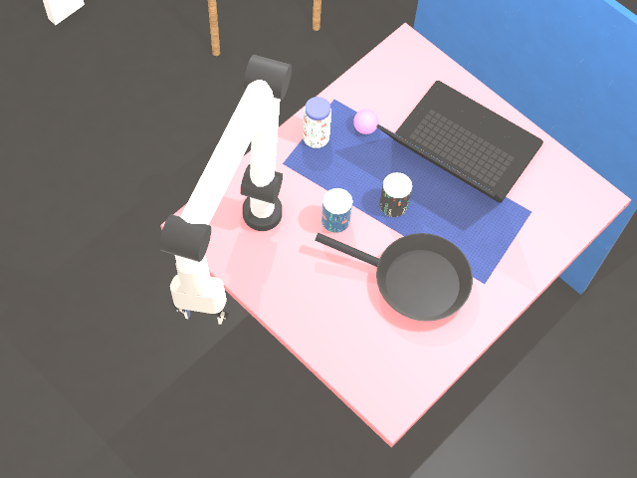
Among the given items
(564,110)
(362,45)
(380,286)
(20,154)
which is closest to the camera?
(380,286)

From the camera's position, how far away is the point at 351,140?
2859 mm

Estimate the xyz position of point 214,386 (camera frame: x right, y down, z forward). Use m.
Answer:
(-0.320, 0.454, 3.275)

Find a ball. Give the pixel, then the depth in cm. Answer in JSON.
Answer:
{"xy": [365, 121], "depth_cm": 281.5}

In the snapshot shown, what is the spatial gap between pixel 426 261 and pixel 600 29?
705mm

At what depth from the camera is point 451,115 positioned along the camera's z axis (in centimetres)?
289.2

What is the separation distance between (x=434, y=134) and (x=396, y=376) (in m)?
0.690

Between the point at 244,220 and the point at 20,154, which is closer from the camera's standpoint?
the point at 244,220

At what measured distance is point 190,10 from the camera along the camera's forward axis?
154.35 inches

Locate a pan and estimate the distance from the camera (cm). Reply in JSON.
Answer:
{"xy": [418, 275], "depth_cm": 268.2}

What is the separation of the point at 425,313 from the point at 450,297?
0.078 metres

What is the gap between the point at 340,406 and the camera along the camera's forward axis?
3.260 meters

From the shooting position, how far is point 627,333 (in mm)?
3402

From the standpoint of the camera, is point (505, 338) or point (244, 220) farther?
point (505, 338)

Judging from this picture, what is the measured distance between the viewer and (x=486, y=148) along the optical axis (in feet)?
9.342

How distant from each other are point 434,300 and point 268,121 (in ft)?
2.091

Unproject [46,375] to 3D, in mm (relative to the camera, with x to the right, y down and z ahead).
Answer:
(-836, 420, 3272)

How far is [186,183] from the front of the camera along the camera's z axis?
11.785ft

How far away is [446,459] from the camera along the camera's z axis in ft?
10.489
